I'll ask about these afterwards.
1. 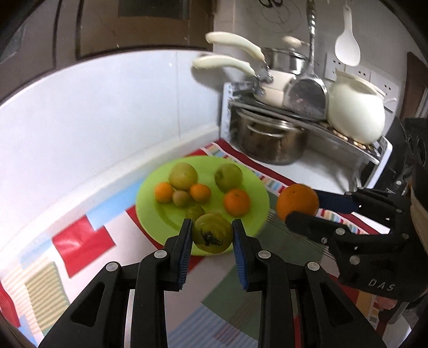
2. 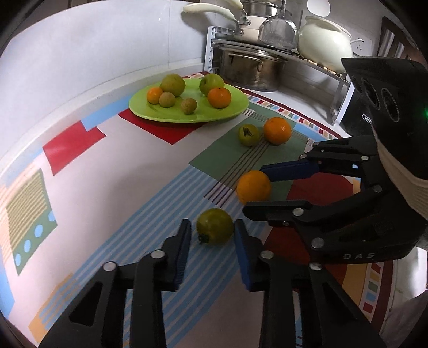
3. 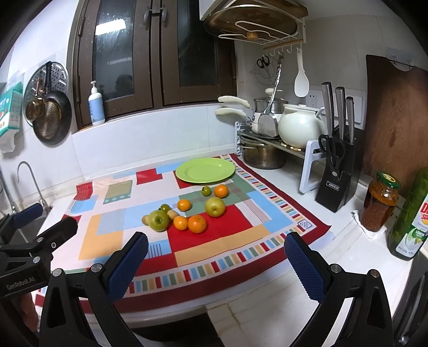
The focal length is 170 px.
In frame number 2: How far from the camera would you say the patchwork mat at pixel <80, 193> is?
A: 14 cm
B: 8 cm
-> A
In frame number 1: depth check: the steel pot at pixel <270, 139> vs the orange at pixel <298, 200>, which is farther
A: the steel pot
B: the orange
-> A
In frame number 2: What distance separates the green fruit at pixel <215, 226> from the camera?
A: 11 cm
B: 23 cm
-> A
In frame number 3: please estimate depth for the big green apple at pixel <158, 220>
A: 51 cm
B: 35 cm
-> B
